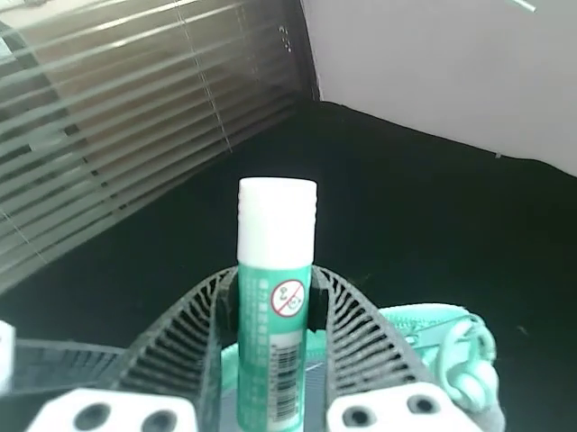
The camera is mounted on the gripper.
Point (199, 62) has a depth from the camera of 62.2 cm.
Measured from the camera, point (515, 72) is 42.9 cm away.
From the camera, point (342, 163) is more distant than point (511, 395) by 28.3 cm.
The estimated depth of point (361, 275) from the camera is 42.9 cm.
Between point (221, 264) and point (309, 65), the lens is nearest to point (221, 264).
